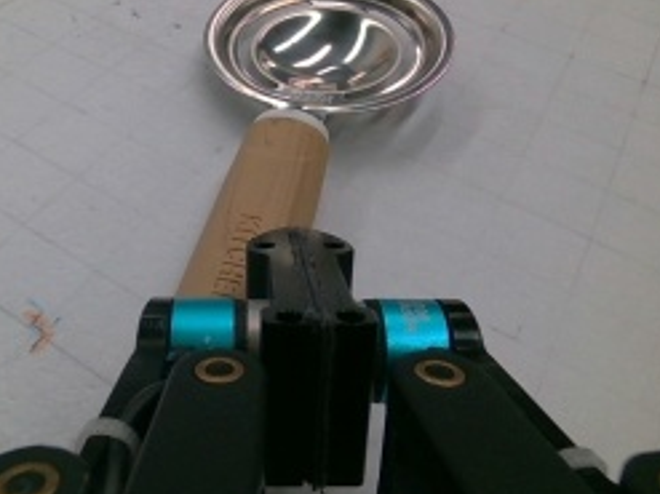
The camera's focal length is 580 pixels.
By my estimate, the spot at (x=407, y=212) is 15.6 centimetres from the camera.
Weighing the spot at (x=396, y=129) against the spot at (x=57, y=404) for camera distance, the nearer is the spot at (x=57, y=404).
The depth of the spot at (x=447, y=116) is 18.3 centimetres.
The camera sees the spot at (x=73, y=60) at a depth of 17.4 centimetres.
